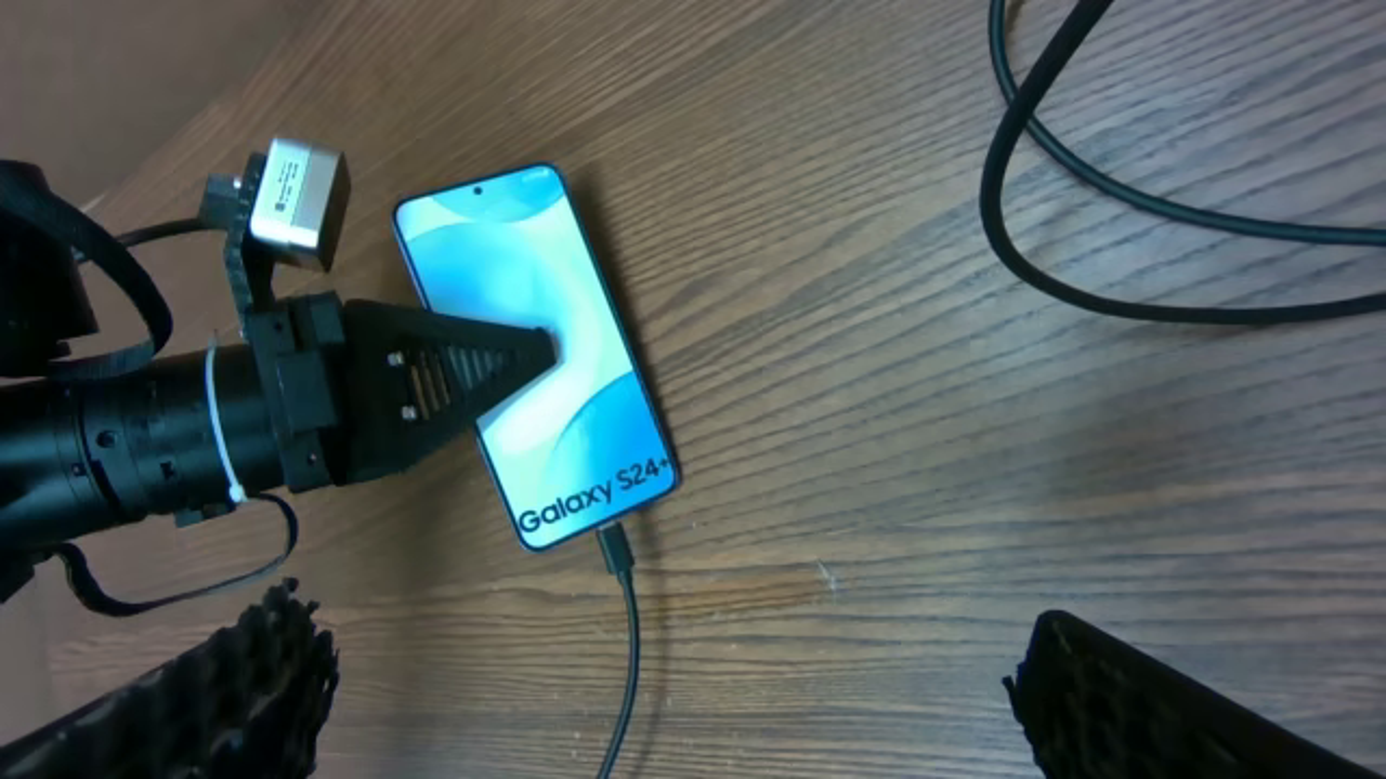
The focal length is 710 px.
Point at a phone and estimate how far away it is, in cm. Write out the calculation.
Pixel: (492, 241)
Opposite edges: (469, 181), (605, 521)
Size in the image = sqrt((605 - 469)^2 + (521 - 181)^2) = 366 px
True size: about 15.7 cm
Distance from the camera = focal length * true size / size in the image = 710 * 15.7 / 366 = 30.5 cm
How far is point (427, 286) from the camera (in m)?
0.292
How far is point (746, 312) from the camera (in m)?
0.302
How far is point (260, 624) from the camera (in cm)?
8.1
